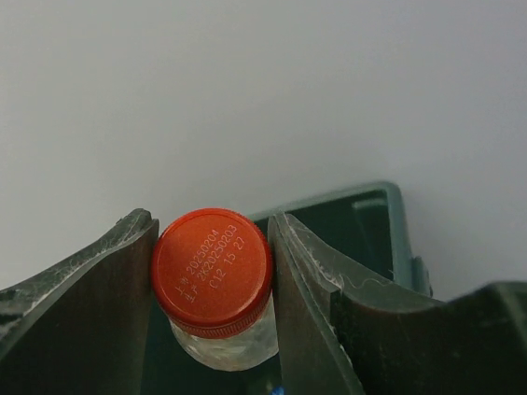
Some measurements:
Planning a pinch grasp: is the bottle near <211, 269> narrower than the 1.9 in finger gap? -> yep
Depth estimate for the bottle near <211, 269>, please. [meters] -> approximately 0.120 m
